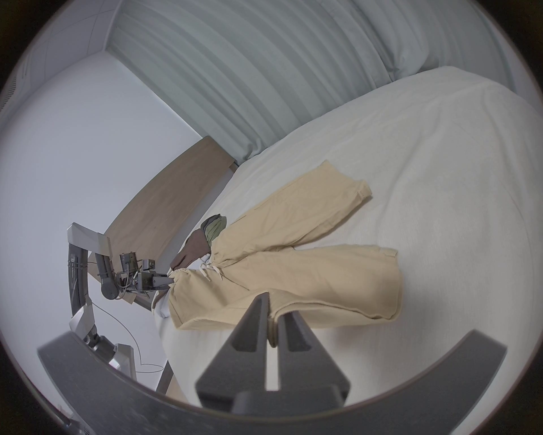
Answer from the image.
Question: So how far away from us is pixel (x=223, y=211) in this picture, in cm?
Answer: 75.6 centimeters

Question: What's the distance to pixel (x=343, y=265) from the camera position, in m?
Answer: 0.165 meters

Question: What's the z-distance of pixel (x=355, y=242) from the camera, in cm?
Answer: 19.6 centimeters

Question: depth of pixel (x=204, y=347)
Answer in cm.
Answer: 23.9 centimeters

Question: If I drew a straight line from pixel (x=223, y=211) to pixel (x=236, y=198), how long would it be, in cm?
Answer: 9.6 centimeters

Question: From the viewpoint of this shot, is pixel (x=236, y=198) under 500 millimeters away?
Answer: no

